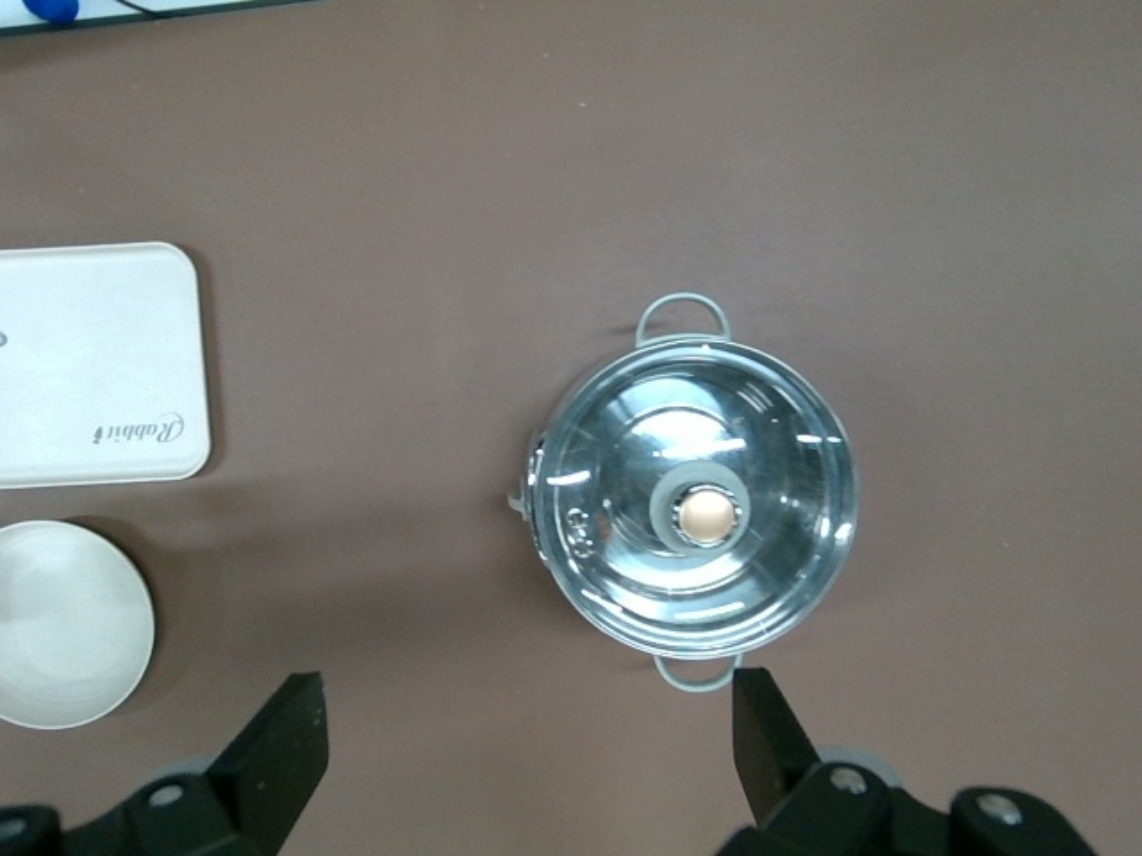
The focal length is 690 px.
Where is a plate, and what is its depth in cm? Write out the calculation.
Location: (77, 614)
Edges: (77, 526), (77, 724)
Apparent size = 724 - 526 = 198 px
Real size ≈ 19.0 cm
Depth = focal length × real size / apparent size = 690 × 19.0 / 198 = 66.2 cm
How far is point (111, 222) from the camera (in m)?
0.635
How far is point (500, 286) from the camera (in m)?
0.636
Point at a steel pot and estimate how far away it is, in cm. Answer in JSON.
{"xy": [687, 498], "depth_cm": 46.5}
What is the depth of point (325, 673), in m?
0.665
